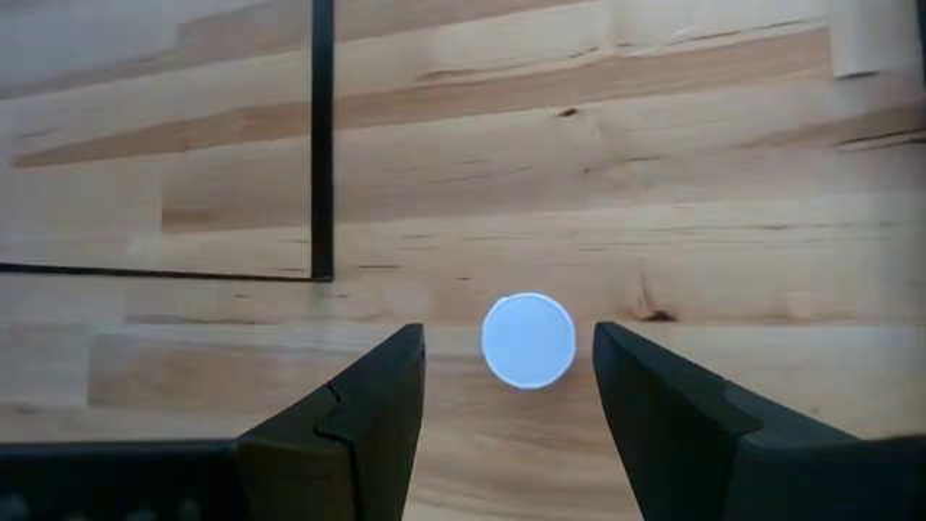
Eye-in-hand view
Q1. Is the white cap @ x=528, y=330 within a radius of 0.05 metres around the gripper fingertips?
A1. Yes.

